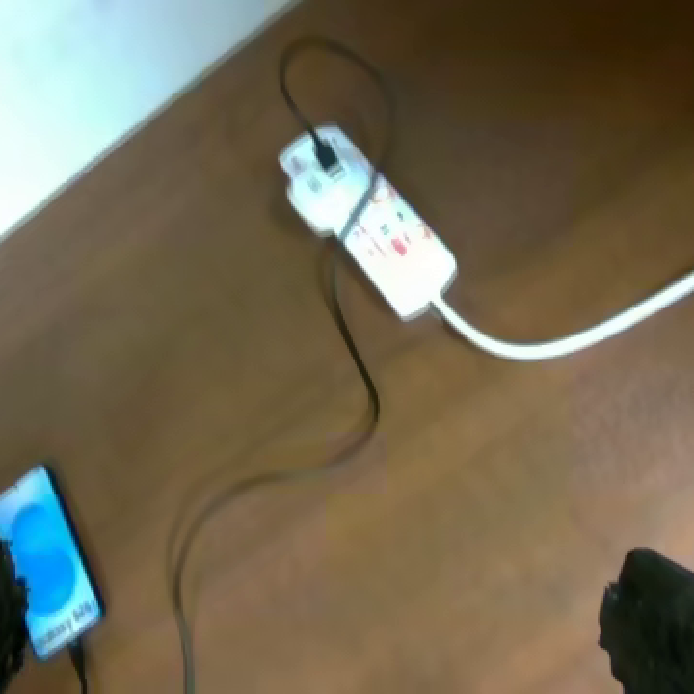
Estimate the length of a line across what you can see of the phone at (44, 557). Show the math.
Actual size ≈ 15.8 cm
Edges: (19, 480), (72, 641)
Apparent size = √((72 - 19)² + (641 - 480)²) = 169 px
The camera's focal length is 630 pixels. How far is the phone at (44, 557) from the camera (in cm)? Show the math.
Depth = focal length · actual size / apparent size = 630 · 15.8 / 169 = 58.9 cm
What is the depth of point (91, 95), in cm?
66.1
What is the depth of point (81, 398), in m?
0.614
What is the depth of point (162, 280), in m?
0.632
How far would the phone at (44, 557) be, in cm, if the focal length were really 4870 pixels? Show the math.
Depth = focal length · actual size / apparent size = 4870 · 15.8 / 169 = 455.3 cm
